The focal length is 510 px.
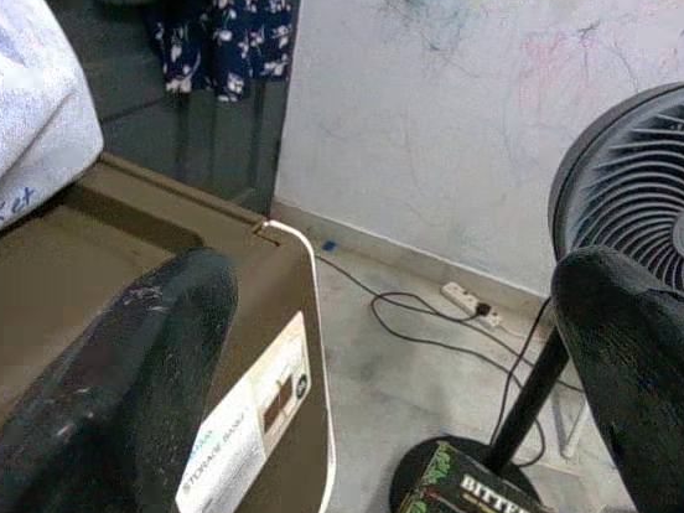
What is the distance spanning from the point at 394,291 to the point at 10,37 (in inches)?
45.31

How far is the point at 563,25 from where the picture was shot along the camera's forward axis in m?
1.030

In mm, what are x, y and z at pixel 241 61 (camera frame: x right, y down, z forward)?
(-159, -309, 794)

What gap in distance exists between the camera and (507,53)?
109.0 centimetres

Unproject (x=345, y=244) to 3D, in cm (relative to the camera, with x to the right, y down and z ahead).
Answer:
(1.0, -3.3, 141.7)

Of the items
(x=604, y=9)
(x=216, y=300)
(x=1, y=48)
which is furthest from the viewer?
(x=604, y=9)

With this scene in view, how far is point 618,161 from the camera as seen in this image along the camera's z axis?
444 mm

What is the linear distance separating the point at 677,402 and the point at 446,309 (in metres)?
1.263

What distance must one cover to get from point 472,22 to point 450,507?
96.0 cm

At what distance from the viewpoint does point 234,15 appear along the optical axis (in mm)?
757

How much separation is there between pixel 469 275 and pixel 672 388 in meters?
1.320

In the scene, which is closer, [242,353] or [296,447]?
[242,353]

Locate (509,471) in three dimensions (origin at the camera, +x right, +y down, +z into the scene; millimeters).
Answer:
(307, 393, 909)

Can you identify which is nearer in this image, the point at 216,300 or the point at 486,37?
the point at 216,300

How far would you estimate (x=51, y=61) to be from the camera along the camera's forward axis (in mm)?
232

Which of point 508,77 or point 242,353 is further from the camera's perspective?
point 508,77

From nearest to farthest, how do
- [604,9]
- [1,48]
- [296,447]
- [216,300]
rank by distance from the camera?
[216,300] < [1,48] < [296,447] < [604,9]

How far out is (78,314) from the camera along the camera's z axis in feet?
0.671

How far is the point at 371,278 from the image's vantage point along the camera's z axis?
4.389ft

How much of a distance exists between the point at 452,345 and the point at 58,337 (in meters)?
1.084

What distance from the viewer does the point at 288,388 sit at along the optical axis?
0.821 feet

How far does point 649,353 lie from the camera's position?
68 mm

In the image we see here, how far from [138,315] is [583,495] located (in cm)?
108.7
